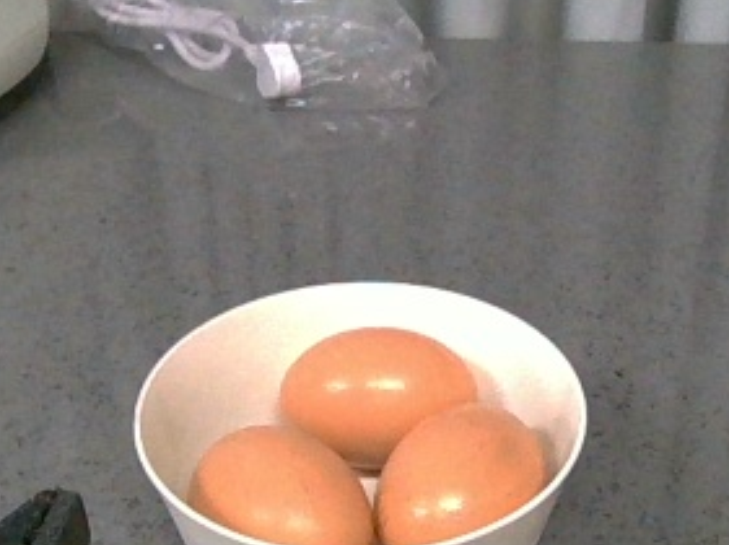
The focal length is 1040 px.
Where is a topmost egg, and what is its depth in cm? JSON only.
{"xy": [361, 387], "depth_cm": 29.2}
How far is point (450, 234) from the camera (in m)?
0.466
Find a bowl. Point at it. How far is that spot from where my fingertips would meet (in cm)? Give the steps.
Where the fingertips would meet: at (487, 531), depth ≈ 10.0 cm
Bowl: at (211, 387), depth ≈ 29.6 cm
Forward = object depth - fingertip depth = 29.6 - 10.0 = 19.6 cm
Right of the fingertips ≈ -6.4 cm
Down from the fingertips ≈ 0.3 cm
Straight-line distance = sqrt(forward^2 + right^2 + down^2) = sqrt(19.6^2 + (-6.4)^2 + 0.3^2) = 20.6 cm
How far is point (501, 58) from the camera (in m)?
0.696
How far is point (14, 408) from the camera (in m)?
0.349
